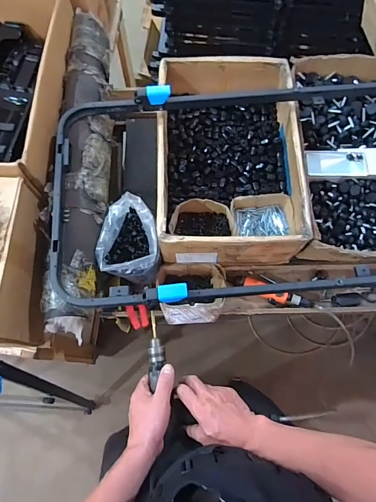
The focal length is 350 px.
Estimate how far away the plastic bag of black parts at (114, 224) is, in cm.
85.3
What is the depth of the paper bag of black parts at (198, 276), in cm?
88.9
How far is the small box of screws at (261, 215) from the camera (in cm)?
91.6
